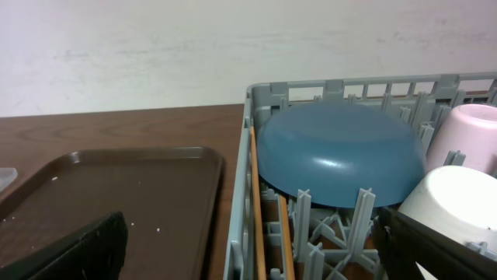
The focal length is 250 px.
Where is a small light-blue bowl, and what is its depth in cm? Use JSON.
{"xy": [337, 148], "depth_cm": 24.2}
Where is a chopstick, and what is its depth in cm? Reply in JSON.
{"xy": [256, 190], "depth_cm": 26.2}
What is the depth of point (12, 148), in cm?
50.5
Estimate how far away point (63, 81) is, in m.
0.602
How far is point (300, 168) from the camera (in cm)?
24.5
